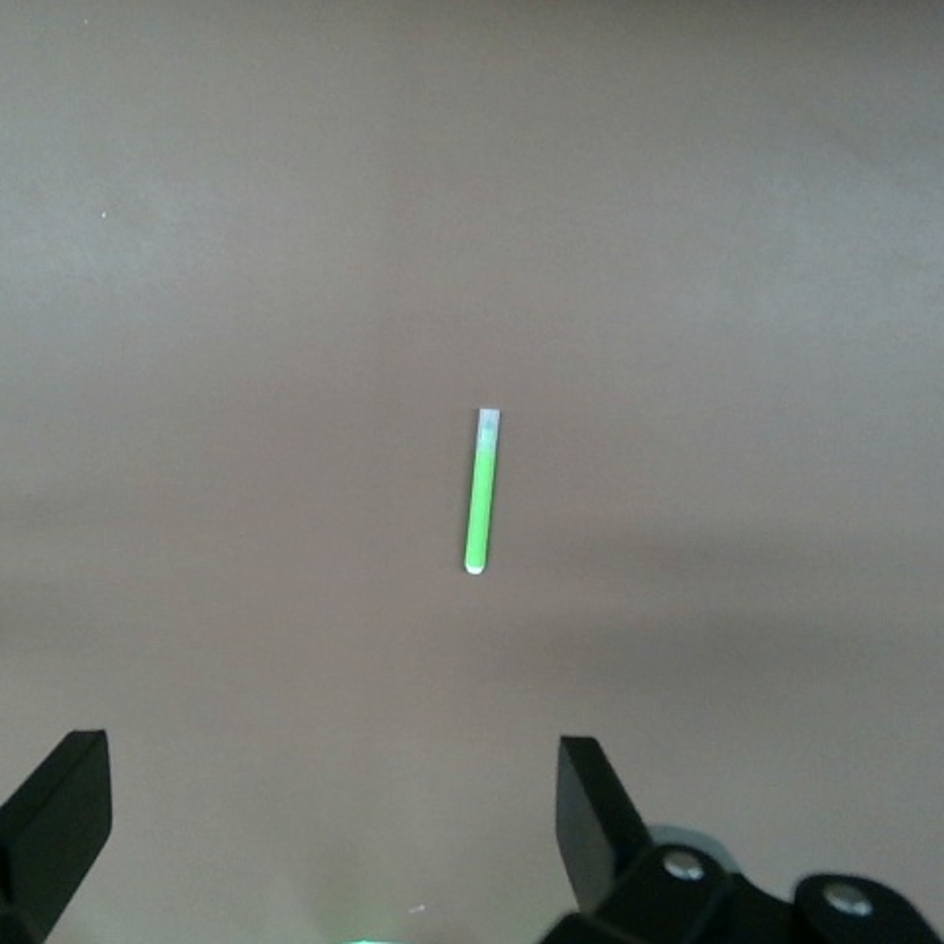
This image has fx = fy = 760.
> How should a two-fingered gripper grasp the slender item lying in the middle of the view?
Close gently across its narrow sides, near the middle.
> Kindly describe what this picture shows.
The picture shows a slender, bright green pen-like object with a pale end lying on a plain greyish-brown surface, with the black fingers of a gripper visible along the lower edge.
> I need the approach-axis distance from the fingertips to the lime green pen at <478, 488>. In centimetres, please.
43.2
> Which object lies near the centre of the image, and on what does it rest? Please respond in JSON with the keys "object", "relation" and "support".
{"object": "green pen-like stick", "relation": "on", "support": "plain greyish-brown surface"}
> Left or right of the claw is the lime green pen at <478, 488>?
right
